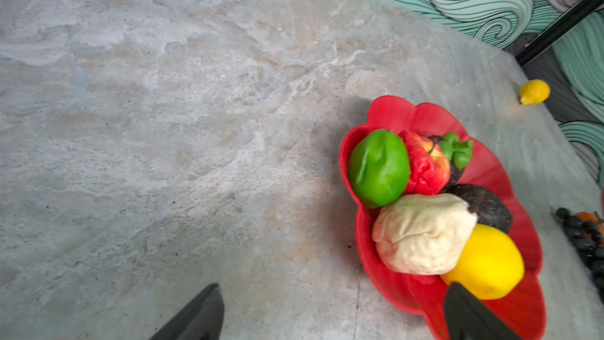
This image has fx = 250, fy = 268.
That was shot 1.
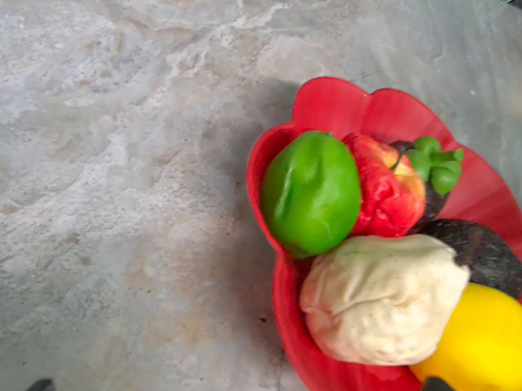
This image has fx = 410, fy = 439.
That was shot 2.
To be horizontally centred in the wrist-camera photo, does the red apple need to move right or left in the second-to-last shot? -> left
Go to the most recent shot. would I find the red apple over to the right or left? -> right
